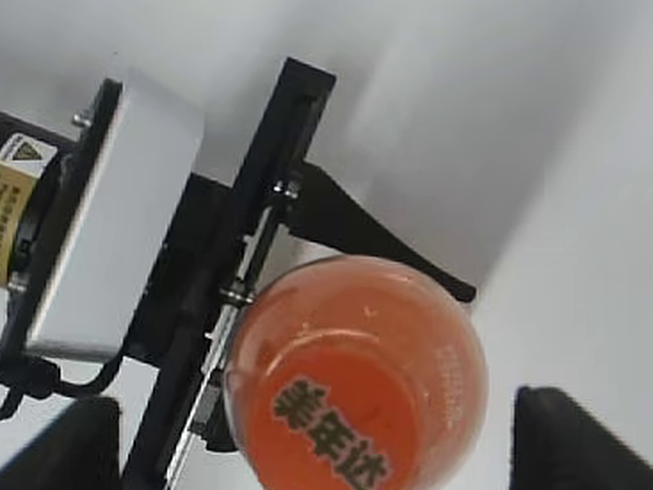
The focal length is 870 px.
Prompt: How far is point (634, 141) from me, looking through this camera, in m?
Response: 0.362m

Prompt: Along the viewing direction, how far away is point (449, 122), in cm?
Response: 37.0cm

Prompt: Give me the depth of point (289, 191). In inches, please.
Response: 11.3in

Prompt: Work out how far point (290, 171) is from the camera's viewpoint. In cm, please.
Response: 28.9cm

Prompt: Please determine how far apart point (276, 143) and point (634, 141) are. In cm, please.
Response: 16.0cm

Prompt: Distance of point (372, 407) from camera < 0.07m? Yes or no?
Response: no

